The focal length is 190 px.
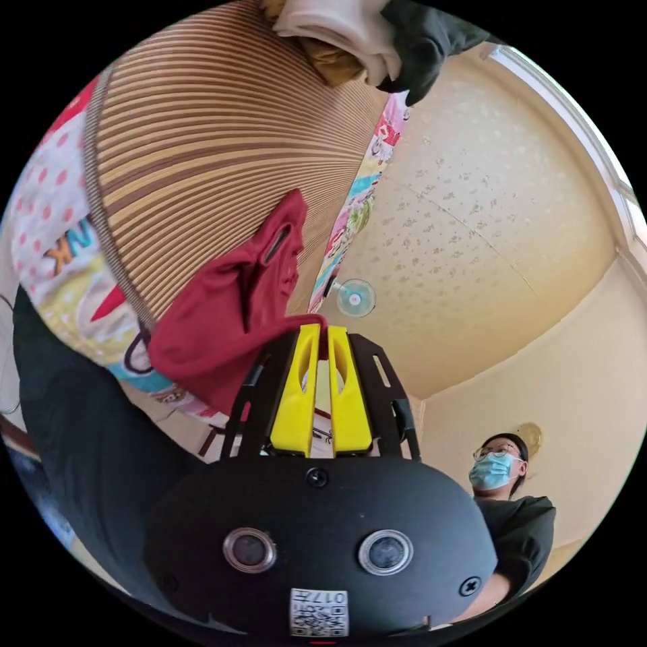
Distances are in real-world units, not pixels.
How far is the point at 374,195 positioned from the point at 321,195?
1.11 metres

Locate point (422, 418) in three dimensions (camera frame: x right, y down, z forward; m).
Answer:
(1.817, 1.681, 3.127)

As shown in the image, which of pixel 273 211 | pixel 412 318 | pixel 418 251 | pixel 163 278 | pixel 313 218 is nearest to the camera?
pixel 163 278

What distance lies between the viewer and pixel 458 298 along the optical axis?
1690mm

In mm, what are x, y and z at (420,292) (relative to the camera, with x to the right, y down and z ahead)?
(975, -390, 1825)

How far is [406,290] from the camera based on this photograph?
187.4 centimetres

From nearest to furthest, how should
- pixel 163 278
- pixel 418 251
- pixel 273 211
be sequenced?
pixel 163 278
pixel 273 211
pixel 418 251

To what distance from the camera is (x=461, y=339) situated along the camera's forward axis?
2.04m

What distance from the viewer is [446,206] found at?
1.15 metres

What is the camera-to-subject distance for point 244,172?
19.1cm

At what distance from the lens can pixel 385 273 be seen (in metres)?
1.83

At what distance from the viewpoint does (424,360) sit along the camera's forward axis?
2557 millimetres

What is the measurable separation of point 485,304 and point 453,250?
732 millimetres

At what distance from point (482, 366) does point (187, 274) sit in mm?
3258

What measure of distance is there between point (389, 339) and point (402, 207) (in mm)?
1672

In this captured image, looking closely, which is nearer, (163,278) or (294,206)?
(163,278)

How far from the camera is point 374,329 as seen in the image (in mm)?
2468

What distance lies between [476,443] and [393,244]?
274.8cm

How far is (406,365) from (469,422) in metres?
1.36

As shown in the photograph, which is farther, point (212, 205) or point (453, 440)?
point (453, 440)

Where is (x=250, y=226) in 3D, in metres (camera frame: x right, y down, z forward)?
(-0.134, -0.178, 0.283)

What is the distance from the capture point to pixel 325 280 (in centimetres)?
155.7
